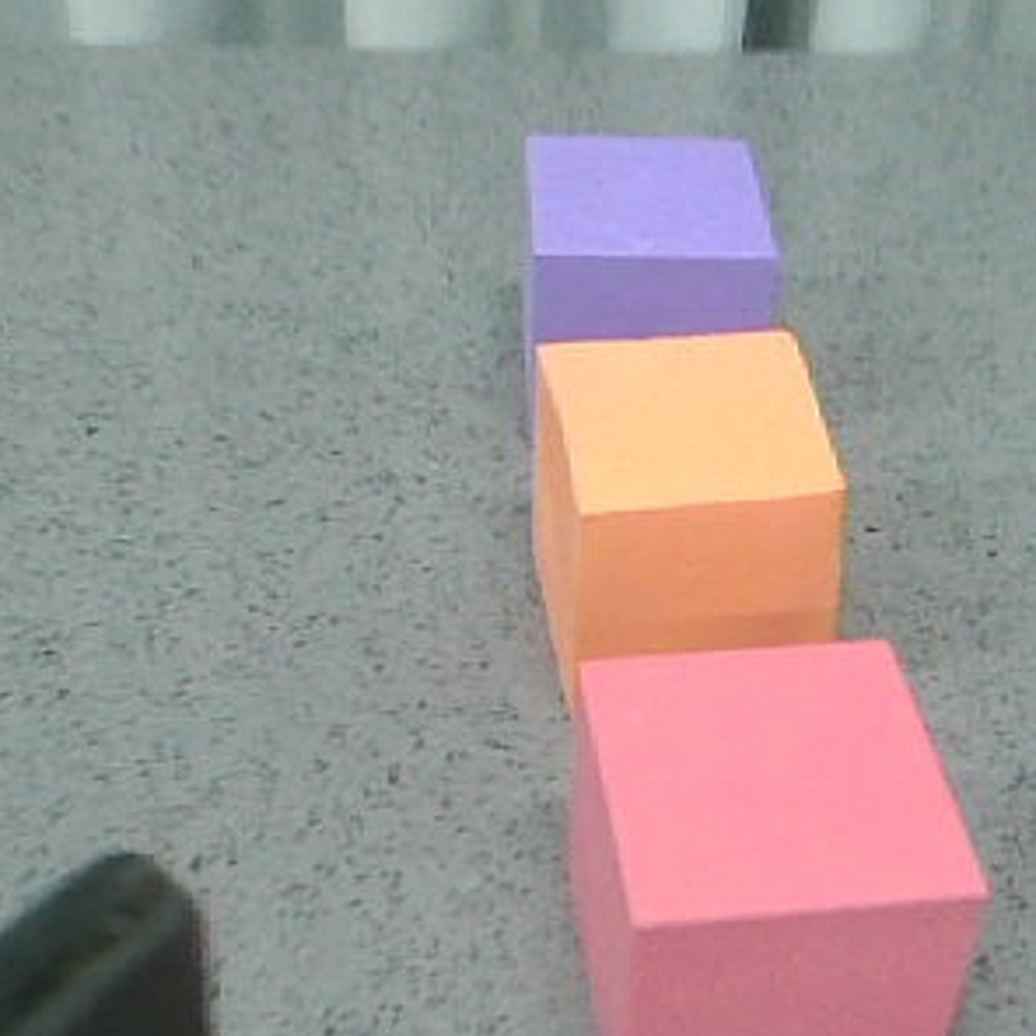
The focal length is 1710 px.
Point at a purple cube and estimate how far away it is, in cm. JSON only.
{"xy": [645, 229], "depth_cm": 42.9}
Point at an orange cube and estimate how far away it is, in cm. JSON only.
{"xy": [684, 456], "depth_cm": 35.7}
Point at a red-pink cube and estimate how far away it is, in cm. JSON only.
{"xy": [778, 883], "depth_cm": 27.7}
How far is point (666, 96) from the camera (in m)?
0.61
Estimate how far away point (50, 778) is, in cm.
36.0
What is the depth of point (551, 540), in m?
0.39
